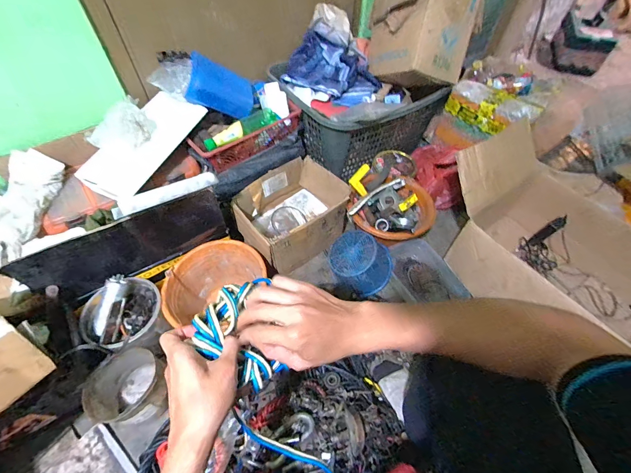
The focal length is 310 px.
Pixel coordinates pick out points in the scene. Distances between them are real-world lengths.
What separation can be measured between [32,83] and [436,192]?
45.95 inches

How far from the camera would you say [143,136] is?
2.438 feet

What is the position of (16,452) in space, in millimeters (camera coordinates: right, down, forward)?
(-682, 494, 700)

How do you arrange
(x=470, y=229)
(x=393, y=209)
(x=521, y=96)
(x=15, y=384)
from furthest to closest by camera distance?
1. (x=521, y=96)
2. (x=393, y=209)
3. (x=470, y=229)
4. (x=15, y=384)

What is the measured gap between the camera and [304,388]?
0.647 m

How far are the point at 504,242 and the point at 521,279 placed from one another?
1.216 ft

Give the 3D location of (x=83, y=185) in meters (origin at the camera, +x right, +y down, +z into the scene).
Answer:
(-0.589, -0.130, 0.780)

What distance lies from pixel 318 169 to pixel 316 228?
7.84 inches

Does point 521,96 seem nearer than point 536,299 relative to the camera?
No

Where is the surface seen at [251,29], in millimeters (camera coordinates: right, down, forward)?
(-196, -641, 950)

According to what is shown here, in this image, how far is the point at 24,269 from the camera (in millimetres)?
603

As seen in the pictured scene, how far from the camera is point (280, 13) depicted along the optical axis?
959 mm

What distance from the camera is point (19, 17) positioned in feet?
2.185

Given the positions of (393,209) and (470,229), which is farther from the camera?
(393,209)

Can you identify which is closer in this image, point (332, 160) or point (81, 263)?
point (81, 263)

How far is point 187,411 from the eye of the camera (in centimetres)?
29.1

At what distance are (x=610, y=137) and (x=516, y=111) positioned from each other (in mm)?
650

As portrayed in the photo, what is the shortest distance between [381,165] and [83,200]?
85.6 cm

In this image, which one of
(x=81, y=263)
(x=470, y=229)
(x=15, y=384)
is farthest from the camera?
(x=470, y=229)

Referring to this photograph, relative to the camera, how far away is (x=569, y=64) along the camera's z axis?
76.62 inches

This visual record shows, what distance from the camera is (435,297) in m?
0.894

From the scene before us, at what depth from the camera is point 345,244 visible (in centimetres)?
87.2

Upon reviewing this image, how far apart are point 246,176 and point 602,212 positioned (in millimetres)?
984
